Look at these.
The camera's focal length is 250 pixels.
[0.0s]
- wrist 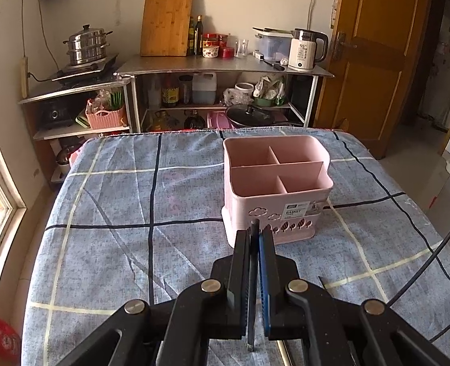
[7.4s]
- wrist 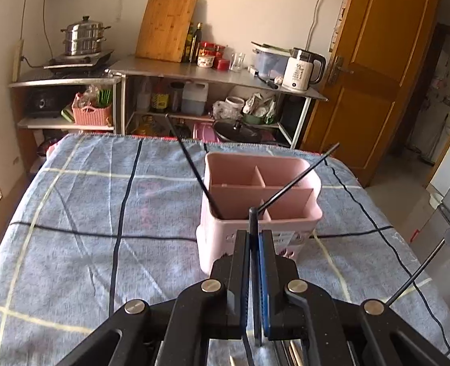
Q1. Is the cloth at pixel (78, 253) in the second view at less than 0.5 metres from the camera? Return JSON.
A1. {"estimate": true}

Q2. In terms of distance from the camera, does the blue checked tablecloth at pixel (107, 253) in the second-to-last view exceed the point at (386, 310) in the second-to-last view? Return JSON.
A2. {"estimate": true}

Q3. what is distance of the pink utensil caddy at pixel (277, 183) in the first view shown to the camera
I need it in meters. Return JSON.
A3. {"estimate_m": 0.351}

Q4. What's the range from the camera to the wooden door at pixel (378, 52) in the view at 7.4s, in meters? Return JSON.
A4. {"estimate_m": 1.192}

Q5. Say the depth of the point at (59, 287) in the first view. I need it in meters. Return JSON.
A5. {"estimate_m": 0.290}

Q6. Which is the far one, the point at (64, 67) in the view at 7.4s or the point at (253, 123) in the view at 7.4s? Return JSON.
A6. {"estimate": "point at (253, 123) in the view at 7.4s"}

